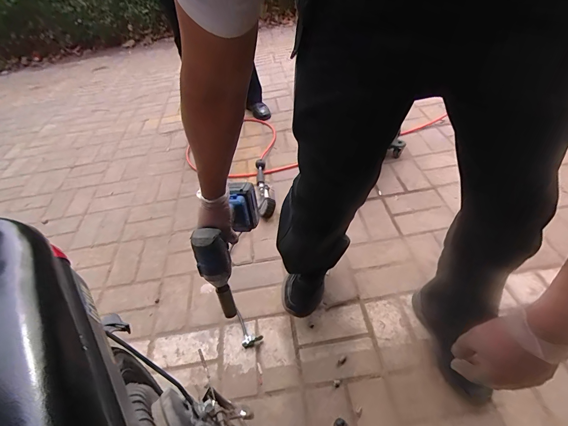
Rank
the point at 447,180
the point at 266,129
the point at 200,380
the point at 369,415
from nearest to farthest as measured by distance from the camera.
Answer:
the point at 369,415 < the point at 200,380 < the point at 447,180 < the point at 266,129

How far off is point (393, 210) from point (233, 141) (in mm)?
762

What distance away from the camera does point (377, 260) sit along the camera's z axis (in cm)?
98.0

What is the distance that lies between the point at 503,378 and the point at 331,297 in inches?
21.21

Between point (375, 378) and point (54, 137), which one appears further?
point (54, 137)

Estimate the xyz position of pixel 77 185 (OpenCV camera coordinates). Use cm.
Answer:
(-90.1, -11.9, 137.9)

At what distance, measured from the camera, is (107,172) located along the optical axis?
1.44 metres

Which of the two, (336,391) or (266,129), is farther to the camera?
(266,129)

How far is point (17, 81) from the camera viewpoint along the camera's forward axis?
2153 mm

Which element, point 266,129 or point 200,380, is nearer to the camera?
point 200,380

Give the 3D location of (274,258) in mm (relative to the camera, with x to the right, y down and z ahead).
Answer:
(-30, 146, 1026)

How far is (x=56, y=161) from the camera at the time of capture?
4.909ft

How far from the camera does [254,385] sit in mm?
760

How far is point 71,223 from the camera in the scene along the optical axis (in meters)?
1.22

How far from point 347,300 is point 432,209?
0.47 meters

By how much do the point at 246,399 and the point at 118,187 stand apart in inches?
40.56

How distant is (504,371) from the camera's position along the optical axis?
377 mm

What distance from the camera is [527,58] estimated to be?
18.96 inches

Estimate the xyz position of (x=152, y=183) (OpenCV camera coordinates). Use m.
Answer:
(-0.561, -0.125, 1.347)

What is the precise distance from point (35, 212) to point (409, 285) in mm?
1421

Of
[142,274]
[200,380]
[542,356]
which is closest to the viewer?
[542,356]

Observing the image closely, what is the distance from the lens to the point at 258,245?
106.0 cm

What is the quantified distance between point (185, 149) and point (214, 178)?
106.2 centimetres
